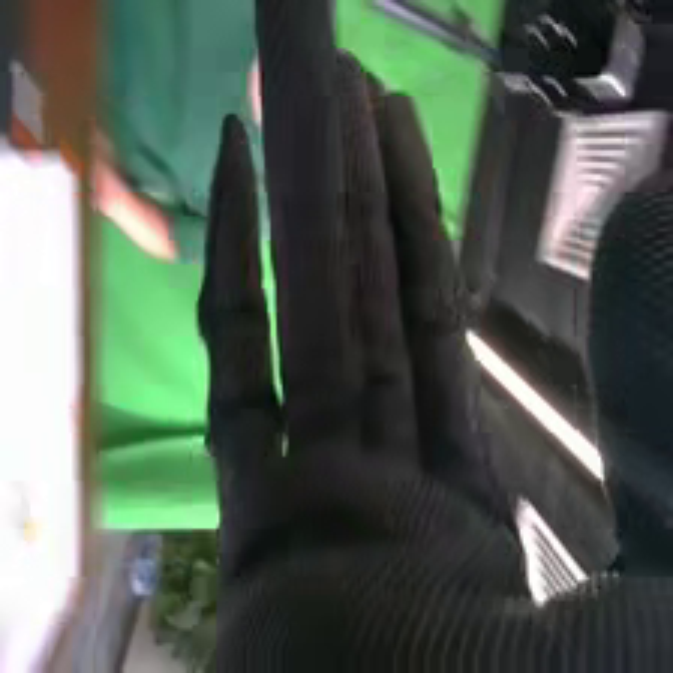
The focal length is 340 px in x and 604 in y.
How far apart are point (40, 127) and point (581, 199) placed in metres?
1.855

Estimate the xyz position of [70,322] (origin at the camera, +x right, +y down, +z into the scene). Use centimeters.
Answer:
(-29.0, -0.6, 36.2)

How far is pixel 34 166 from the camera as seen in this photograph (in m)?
0.280

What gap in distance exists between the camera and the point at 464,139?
131.1 cm

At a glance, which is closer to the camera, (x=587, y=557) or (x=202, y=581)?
(x=587, y=557)

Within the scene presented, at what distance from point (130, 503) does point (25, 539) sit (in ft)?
3.592

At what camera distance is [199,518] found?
131.4 cm

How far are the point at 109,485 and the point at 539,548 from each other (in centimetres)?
187.1

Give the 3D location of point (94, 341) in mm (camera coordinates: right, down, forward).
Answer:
(-308, 5, 423)

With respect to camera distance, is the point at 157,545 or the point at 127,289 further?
the point at 157,545

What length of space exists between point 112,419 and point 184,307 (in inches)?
13.95

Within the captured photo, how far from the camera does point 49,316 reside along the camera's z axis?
322 millimetres

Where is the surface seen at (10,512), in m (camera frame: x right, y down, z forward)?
(-0.286, 0.087, 0.293)

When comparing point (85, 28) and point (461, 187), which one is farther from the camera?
point (461, 187)

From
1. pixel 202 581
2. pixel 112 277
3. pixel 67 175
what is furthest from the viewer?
pixel 202 581

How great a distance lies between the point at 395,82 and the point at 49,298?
3.730 ft

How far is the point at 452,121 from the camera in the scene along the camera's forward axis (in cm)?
129.0

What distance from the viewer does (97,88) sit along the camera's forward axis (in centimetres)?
37.5

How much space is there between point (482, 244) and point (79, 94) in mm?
2009

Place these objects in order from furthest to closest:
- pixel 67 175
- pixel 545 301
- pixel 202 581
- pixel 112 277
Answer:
pixel 202 581
pixel 545 301
pixel 112 277
pixel 67 175

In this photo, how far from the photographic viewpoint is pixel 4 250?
0.848 feet

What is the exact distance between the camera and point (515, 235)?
5.968ft

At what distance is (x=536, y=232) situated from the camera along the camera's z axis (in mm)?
1711
